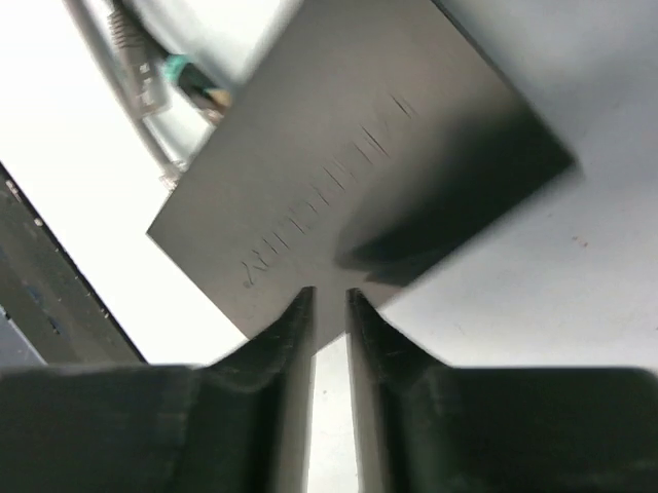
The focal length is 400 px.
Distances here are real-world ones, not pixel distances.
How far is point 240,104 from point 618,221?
143 mm

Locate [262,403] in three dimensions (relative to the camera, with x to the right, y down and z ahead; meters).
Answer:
(-0.008, 0.017, 0.044)

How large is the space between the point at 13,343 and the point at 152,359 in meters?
0.166

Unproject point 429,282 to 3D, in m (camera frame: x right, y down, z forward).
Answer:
(0.043, 0.015, 0.180)

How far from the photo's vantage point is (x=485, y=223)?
0.133 m

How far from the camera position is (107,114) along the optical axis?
211 millimetres

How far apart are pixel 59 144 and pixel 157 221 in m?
0.096

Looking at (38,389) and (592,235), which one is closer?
(38,389)

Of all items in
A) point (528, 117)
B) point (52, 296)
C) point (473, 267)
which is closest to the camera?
point (528, 117)

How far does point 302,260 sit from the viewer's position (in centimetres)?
16.9

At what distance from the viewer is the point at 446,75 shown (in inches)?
4.61

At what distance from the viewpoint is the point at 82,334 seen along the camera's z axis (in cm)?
30.7

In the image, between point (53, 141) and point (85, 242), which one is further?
point (85, 242)

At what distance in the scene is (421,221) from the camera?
0.141 metres

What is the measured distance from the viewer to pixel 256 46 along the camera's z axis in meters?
0.164

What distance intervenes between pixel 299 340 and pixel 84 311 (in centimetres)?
26.8

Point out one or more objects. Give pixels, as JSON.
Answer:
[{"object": "clear plug", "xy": [147, 84]}]

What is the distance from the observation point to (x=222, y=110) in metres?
0.170
